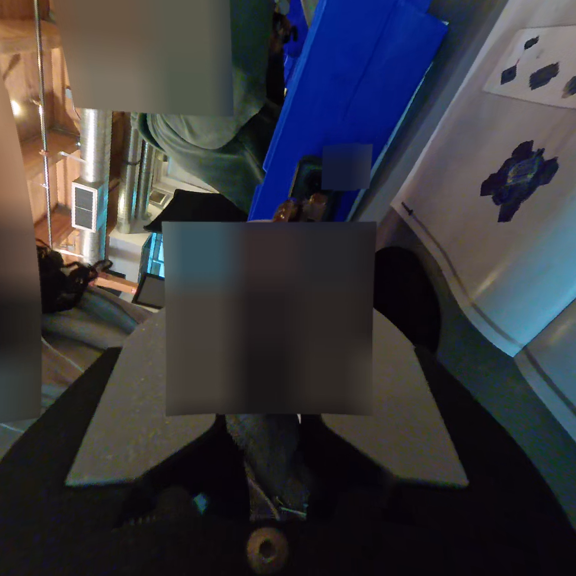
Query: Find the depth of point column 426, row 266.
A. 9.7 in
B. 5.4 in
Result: A.
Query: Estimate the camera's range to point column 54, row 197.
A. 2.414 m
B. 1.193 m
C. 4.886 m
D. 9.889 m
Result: C.
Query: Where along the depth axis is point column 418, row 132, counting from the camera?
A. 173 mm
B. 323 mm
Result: B.
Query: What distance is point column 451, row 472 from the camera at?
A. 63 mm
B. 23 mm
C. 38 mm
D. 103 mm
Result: A.
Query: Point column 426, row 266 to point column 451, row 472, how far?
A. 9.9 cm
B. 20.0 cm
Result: B.
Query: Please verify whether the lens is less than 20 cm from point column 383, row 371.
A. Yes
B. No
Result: A.
